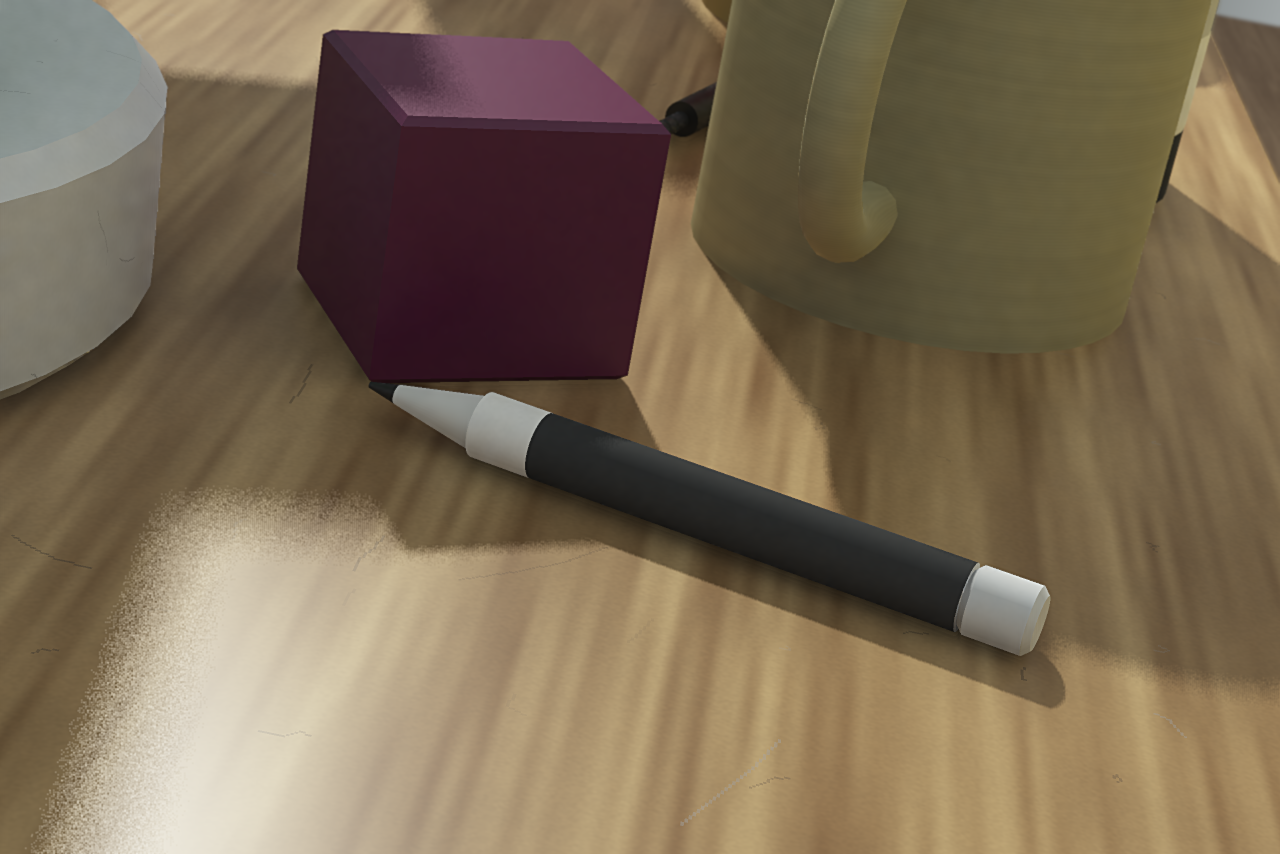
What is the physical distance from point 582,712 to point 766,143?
14.9 cm

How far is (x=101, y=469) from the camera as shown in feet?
0.969

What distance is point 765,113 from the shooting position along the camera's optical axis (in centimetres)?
38.4

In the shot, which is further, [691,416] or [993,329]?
[993,329]

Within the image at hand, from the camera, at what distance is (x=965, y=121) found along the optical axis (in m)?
0.366

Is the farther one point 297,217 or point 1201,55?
point 1201,55

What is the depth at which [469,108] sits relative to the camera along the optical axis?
1.060 feet

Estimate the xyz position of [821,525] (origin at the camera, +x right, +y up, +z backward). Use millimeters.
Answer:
(23, -13, -295)

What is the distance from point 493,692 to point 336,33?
12.6 cm

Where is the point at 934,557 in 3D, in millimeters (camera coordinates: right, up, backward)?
(38, -17, -291)

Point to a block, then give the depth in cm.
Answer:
(478, 207), 32.5 cm

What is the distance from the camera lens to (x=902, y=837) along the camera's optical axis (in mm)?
250

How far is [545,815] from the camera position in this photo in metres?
0.242

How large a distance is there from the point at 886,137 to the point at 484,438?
0.098 meters

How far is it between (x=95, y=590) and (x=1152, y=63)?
0.645 feet

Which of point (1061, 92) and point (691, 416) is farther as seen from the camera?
point (1061, 92)

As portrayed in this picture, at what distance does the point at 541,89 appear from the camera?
1.105 ft

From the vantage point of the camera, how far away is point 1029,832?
10.03 inches
